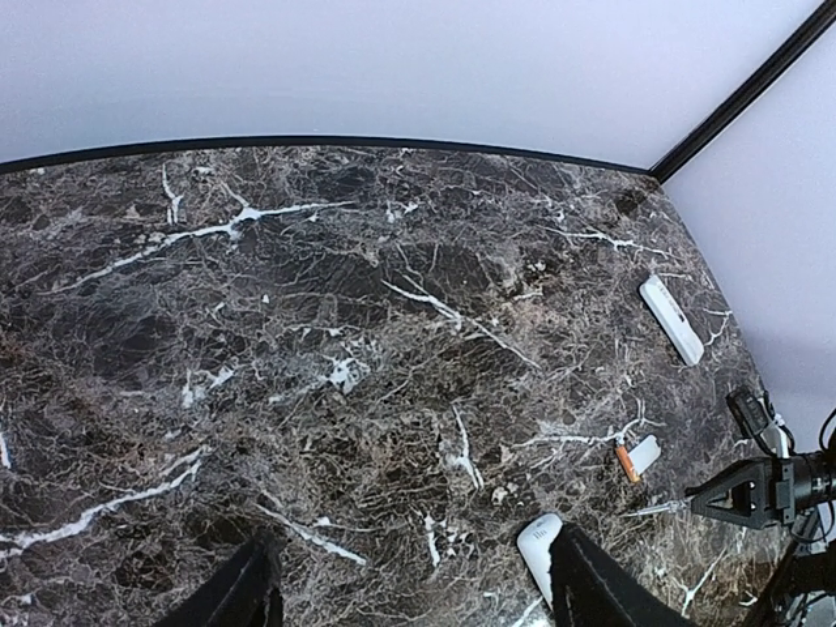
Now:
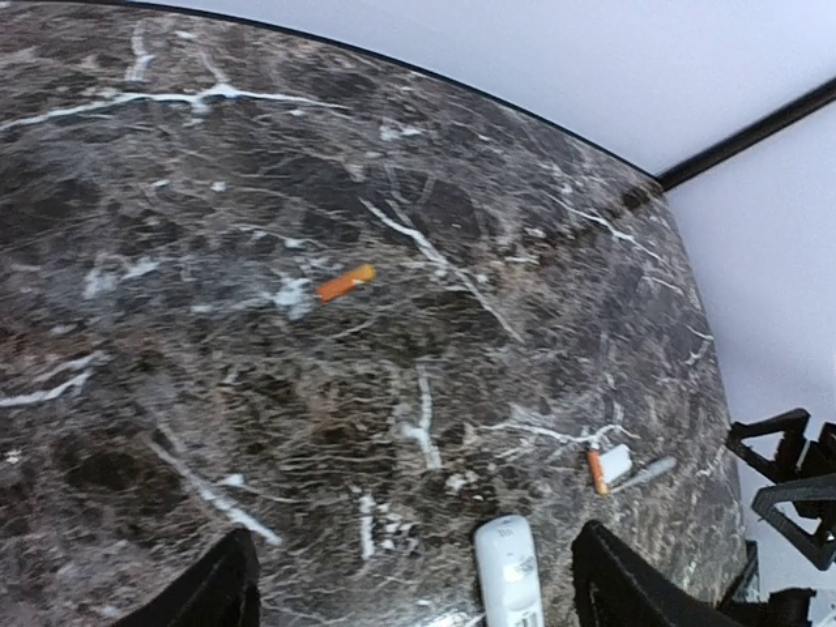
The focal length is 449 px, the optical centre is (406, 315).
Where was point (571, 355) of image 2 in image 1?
[587, 368]
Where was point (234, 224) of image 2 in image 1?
[286, 326]
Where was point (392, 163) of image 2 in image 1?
[402, 242]
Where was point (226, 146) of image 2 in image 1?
[264, 263]
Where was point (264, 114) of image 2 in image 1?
[287, 227]
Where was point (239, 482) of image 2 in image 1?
[328, 522]
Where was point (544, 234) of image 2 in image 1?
[545, 266]
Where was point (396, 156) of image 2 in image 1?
[403, 234]
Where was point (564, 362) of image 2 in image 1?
[582, 375]
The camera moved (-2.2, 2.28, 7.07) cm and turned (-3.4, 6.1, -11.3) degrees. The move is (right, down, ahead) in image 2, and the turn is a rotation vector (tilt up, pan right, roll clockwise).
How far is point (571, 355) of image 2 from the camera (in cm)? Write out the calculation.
Same point in image 1: (587, 368)
Lens distortion: too large to triangulate
Depth ~ 39.1 cm
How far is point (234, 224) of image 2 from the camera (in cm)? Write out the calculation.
Same point in image 1: (286, 326)
Lens distortion: too large to triangulate
Depth ~ 25.3 cm
